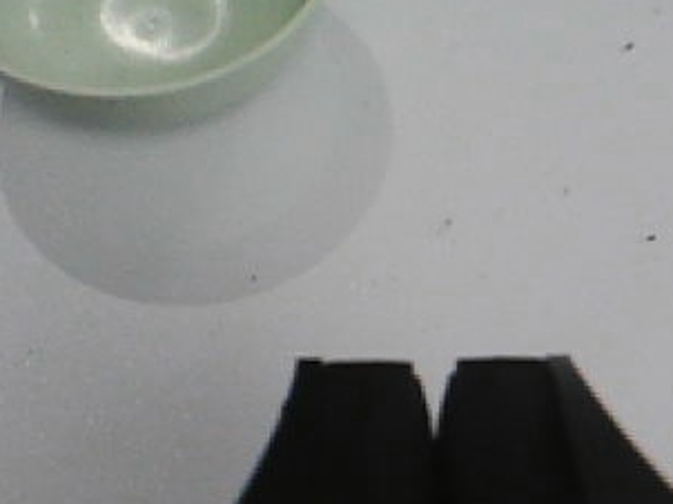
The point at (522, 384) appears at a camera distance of 109mm.
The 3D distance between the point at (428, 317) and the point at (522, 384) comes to 252mm.
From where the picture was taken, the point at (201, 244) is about 372mm away.
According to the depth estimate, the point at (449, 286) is 365mm from the camera.
